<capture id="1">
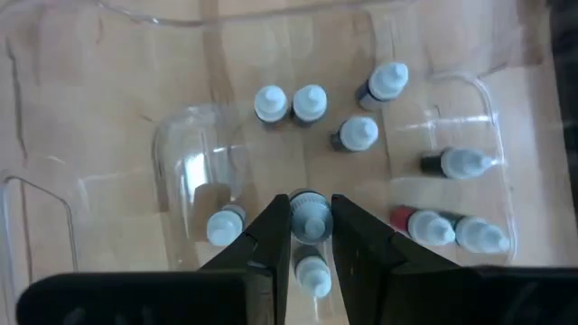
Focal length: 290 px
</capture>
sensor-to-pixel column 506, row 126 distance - 201 mm.
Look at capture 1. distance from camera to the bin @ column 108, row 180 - 183 mm.
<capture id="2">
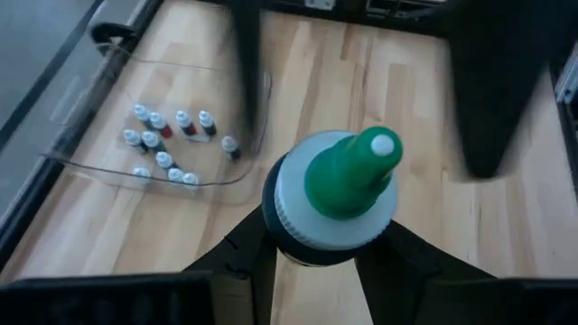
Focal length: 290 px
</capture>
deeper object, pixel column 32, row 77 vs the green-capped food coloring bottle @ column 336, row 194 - Pixel column 32, row 77.
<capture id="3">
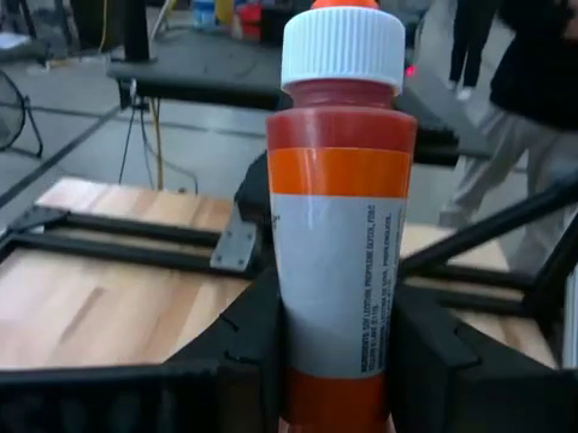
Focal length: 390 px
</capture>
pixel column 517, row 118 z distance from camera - 1238 mm.
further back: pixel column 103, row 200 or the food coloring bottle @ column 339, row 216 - Pixel column 103, row 200.
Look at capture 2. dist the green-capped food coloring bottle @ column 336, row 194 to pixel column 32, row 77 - 2165 mm.
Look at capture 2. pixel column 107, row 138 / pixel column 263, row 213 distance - 453 mm.
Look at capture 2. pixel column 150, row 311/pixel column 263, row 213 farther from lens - Pixel column 263, row 213.
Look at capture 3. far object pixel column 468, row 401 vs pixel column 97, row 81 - Pixel column 97, row 81.
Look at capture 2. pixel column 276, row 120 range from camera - 457 mm.
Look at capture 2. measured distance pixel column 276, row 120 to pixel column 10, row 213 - 372 mm.
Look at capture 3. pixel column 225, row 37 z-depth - 958 mm.
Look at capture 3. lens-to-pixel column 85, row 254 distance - 545 mm.
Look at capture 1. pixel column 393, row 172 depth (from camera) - 195 mm.
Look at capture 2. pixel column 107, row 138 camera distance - 442 mm.
